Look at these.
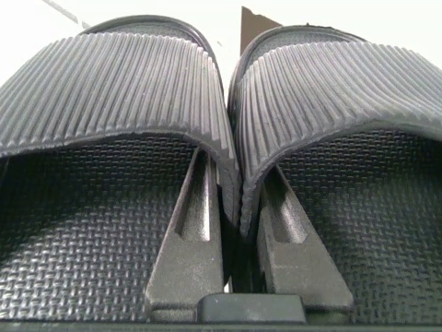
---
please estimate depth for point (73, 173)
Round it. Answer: 14 centimetres.
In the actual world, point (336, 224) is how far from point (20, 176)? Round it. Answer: 14 centimetres.
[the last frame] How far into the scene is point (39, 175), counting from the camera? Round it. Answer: 13 centimetres.
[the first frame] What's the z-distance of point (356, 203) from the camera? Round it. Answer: 14 centimetres.
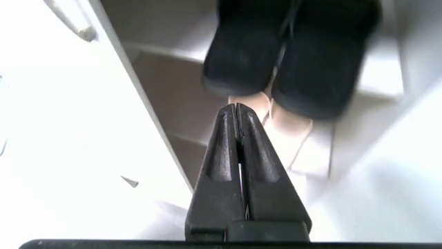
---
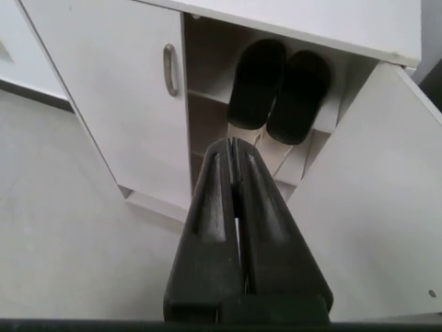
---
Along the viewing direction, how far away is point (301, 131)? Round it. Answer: 56 centimetres.
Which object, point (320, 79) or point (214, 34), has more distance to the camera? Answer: Point (214, 34).
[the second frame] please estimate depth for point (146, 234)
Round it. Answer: 80 centimetres.
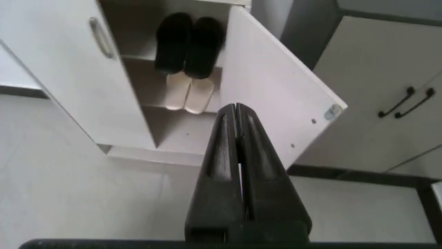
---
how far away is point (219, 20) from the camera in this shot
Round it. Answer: 66 centimetres.
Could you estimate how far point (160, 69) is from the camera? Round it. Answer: 61 centimetres.
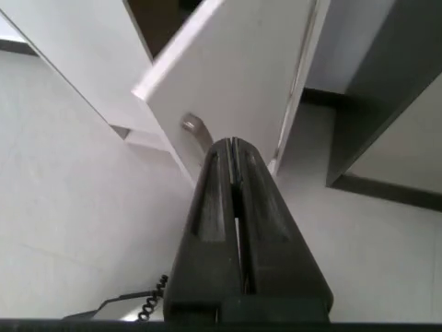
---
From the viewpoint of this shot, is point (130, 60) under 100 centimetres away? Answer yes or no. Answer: Yes.
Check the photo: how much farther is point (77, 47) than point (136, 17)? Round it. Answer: 13 centimetres.
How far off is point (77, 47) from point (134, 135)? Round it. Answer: 53 centimetres.
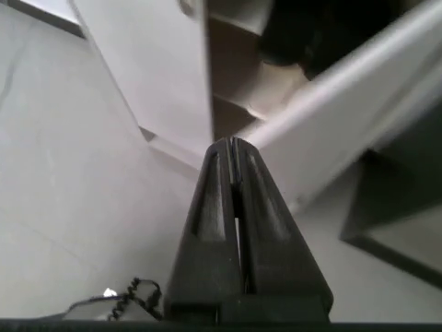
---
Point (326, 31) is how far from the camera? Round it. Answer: 45 centimetres.
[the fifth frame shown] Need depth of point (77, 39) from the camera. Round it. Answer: 61 centimetres.
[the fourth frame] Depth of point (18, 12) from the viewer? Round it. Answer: 48 centimetres.
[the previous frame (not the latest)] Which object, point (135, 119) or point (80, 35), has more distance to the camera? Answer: Point (135, 119).
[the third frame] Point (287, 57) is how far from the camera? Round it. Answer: 62 centimetres.
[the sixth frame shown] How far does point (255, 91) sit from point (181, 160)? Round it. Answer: 43 centimetres.
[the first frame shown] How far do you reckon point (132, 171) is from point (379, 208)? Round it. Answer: 11 centimetres.
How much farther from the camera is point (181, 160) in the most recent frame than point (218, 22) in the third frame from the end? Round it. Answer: 36 centimetres.
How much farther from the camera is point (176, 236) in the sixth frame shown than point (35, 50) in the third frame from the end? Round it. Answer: 39 centimetres.
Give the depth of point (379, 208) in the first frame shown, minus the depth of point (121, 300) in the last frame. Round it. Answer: -80 centimetres.
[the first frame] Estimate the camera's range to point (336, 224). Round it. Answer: 13 centimetres.
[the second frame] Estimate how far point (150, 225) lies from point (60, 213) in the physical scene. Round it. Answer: 36 centimetres.
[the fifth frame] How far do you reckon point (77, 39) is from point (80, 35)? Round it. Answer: 2 centimetres.
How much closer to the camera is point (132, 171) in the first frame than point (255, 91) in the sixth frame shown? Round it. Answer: 53 centimetres.
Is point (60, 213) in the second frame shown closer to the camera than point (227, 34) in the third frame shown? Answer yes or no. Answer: No.
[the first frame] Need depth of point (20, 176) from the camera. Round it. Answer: 13 centimetres.
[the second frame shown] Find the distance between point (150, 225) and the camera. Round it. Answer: 82 centimetres.
